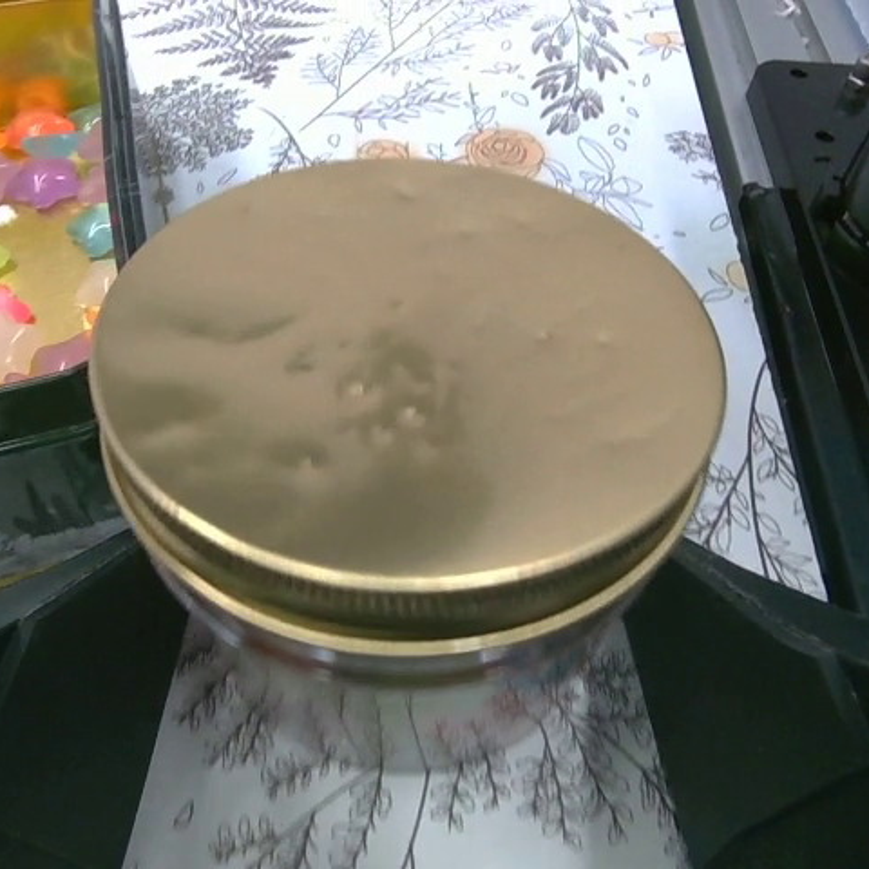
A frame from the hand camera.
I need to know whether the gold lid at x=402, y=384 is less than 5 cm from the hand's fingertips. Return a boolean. false
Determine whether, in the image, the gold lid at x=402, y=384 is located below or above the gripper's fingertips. above
